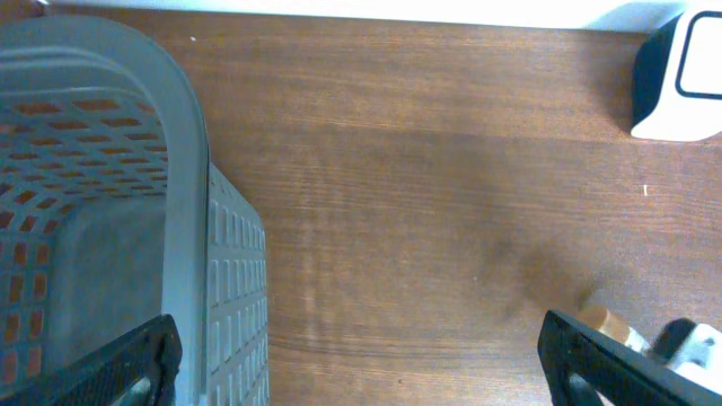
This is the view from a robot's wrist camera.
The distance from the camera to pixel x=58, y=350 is 40.3 centimetres.
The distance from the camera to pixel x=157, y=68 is 17.0 centimetres.
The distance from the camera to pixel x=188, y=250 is 15.8 centimetres.
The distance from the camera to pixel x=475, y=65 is 46.4 centimetres.
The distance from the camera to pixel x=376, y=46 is 47.1 centimetres.
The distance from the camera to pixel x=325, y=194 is 44.1 centimetres.
